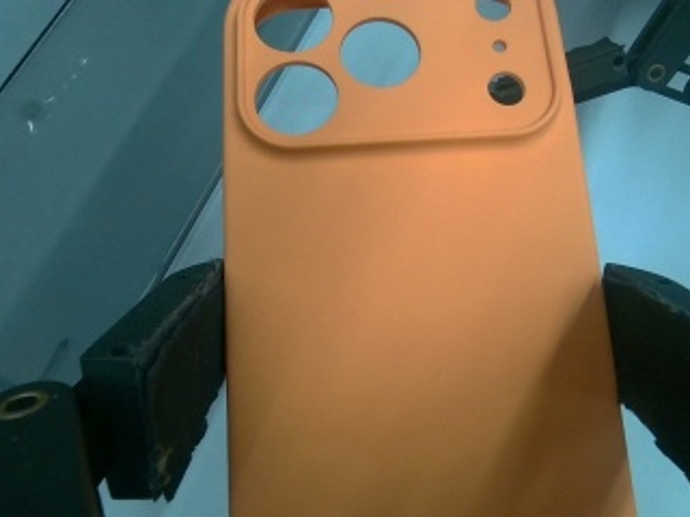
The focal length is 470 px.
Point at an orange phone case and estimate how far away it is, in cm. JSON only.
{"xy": [421, 395], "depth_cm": 8.5}
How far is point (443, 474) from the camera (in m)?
0.082
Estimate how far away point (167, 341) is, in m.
0.068
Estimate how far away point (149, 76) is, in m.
0.194
